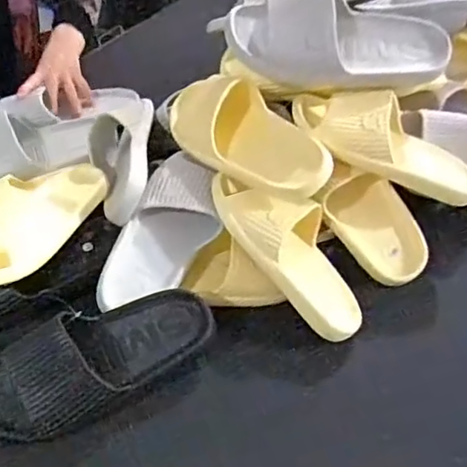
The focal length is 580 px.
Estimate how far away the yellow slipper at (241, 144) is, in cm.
74.6
